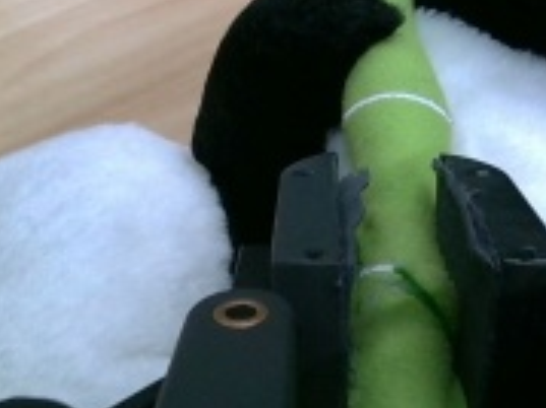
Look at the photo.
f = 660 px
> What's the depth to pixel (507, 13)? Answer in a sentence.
That's 7.1 inches.
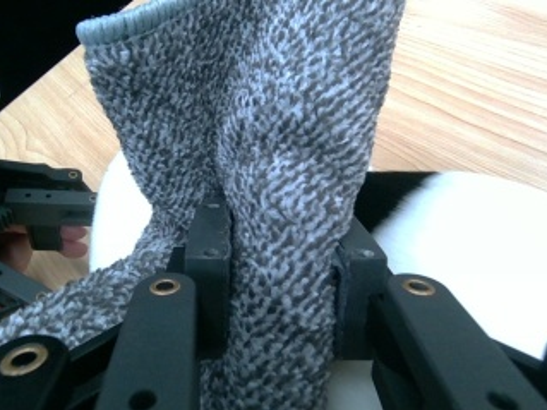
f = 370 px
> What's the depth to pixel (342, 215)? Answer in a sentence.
That's 3.3 inches.
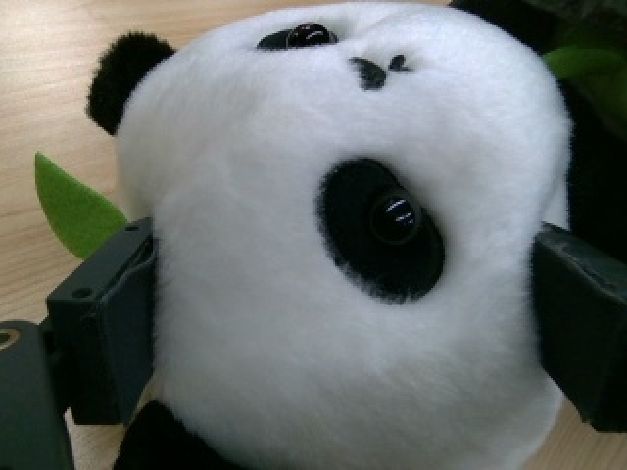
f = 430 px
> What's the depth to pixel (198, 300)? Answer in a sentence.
That's 3.2 inches.
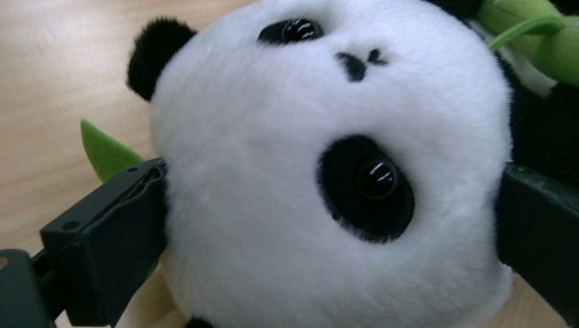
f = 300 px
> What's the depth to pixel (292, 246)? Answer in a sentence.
That's 2.7 inches.
